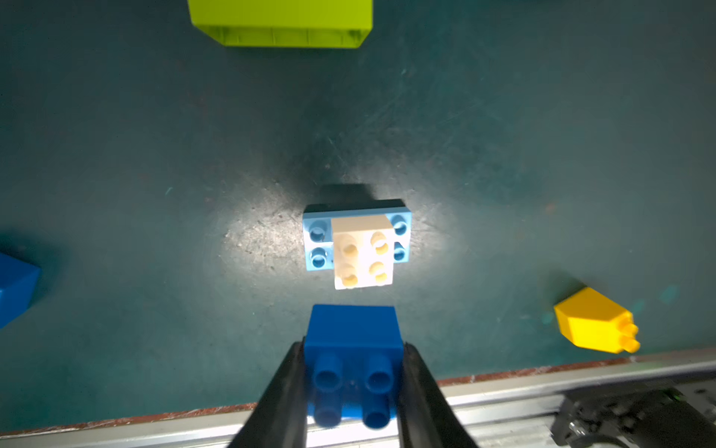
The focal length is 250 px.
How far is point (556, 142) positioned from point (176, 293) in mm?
244

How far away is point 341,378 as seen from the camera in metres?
0.073

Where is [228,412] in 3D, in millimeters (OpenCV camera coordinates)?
(-96, 141, 193)

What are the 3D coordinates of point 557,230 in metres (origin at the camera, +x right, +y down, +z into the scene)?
(0.141, 0.009, 0.173)

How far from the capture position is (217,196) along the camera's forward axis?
13.5 cm

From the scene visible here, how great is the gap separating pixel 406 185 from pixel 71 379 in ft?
0.800

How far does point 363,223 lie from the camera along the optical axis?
0.446 feet

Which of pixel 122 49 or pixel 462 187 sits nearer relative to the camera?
pixel 122 49

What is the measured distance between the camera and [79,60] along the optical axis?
10.8cm

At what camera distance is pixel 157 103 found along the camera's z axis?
0.385ft

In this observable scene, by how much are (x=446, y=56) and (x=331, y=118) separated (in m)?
0.065

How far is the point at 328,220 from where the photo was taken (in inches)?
5.49

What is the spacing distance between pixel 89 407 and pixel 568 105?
1.171ft

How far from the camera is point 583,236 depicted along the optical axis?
0.586ft

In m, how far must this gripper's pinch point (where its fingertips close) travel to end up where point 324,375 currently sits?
0.023

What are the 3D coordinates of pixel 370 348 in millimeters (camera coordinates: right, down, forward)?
(5, 36, 74)

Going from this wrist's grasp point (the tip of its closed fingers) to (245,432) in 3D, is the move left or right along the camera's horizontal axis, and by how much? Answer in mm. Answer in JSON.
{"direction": "left", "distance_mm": 22}

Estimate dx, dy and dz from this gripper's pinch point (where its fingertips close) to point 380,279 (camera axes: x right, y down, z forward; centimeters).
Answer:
(1.5, -1.8, 4.3)

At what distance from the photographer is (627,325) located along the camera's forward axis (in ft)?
0.570

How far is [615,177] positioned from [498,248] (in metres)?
0.087

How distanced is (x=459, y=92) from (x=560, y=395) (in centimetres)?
28.9

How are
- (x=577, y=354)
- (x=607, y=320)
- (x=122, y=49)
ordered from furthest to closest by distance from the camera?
(x=577, y=354)
(x=607, y=320)
(x=122, y=49)

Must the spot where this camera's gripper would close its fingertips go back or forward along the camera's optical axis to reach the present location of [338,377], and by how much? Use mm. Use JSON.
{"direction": "back", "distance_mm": 22}

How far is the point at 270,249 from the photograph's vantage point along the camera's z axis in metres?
0.150

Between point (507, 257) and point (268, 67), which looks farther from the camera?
point (507, 257)

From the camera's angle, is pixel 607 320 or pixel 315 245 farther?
pixel 607 320

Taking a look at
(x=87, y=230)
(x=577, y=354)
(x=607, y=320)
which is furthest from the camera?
(x=577, y=354)
